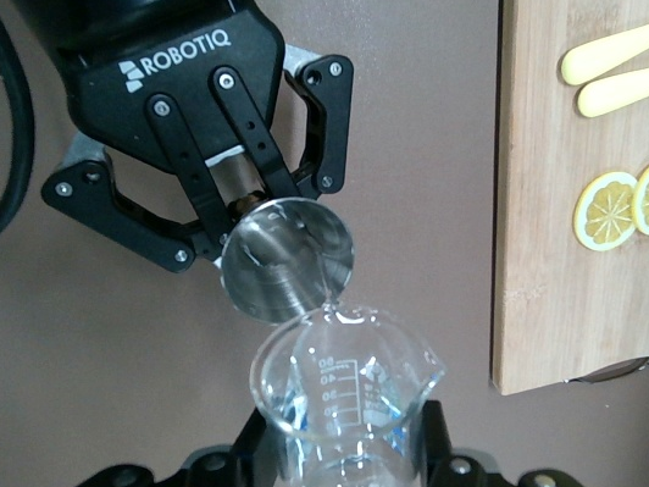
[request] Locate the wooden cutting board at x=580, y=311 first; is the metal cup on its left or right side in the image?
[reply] left
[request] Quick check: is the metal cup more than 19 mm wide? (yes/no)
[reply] yes
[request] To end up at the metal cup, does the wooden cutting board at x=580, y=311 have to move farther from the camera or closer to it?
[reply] closer
